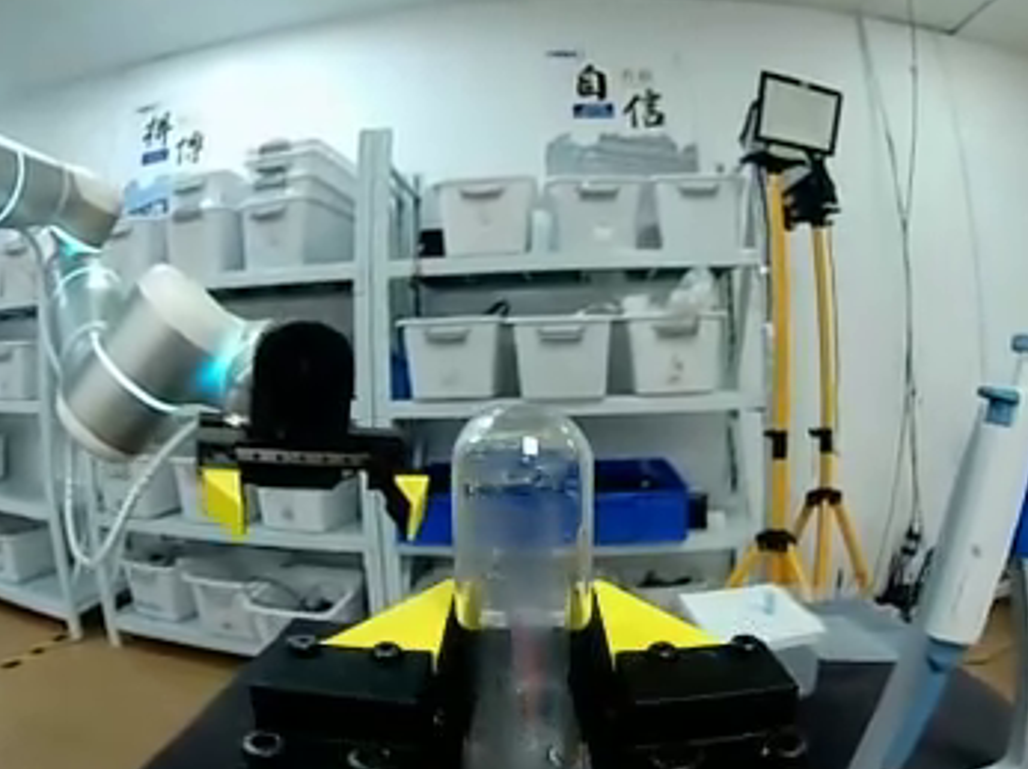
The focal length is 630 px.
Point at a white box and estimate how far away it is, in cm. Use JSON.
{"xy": [560, 348], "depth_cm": 171.6}
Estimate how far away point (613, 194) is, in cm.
181.2
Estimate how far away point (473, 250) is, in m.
1.827
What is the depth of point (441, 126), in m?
2.368
